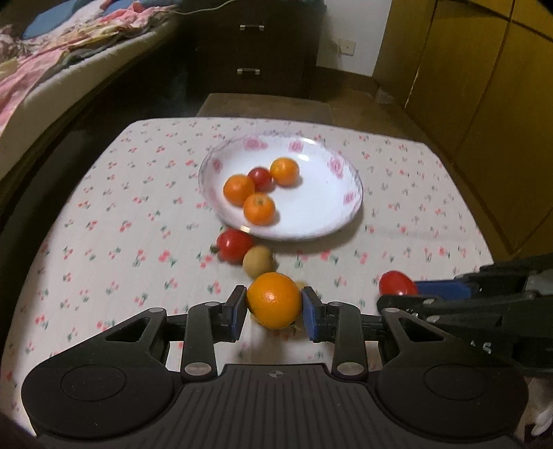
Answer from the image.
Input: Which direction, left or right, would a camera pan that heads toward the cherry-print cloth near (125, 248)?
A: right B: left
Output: B
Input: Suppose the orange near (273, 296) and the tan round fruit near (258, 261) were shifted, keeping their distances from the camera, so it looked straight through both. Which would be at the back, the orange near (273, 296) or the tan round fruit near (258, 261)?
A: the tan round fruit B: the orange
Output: A
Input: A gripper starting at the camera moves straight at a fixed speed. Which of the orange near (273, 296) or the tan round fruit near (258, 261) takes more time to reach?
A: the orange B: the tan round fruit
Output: B
